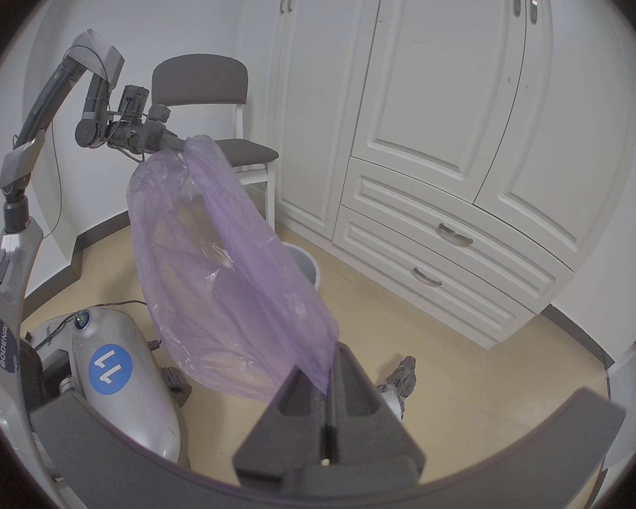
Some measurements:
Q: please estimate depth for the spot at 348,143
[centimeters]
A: 54.5
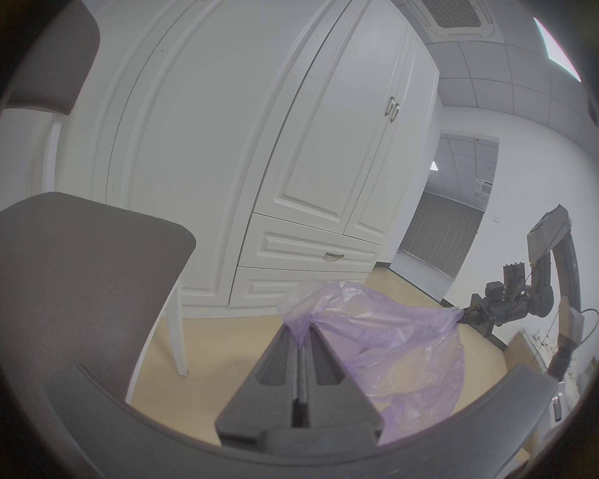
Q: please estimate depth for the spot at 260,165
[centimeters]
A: 40.6
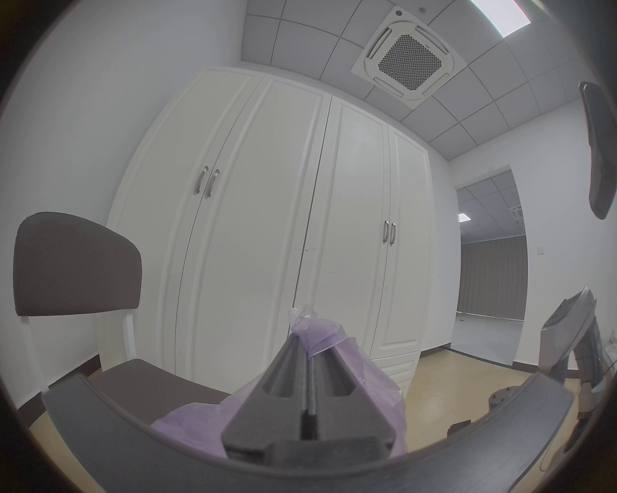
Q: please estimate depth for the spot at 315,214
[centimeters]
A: 63.7
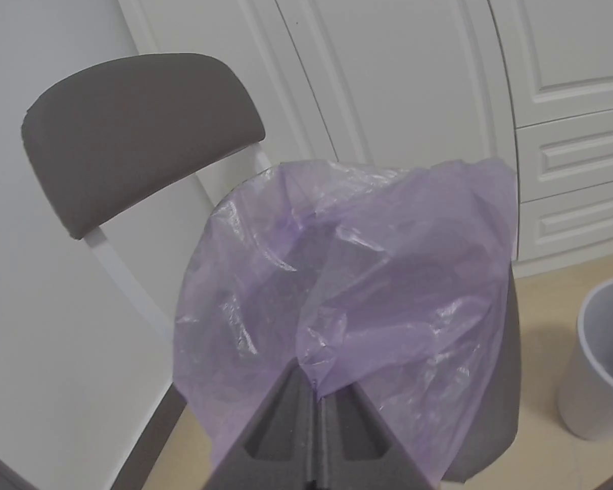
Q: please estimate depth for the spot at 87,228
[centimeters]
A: 25.4
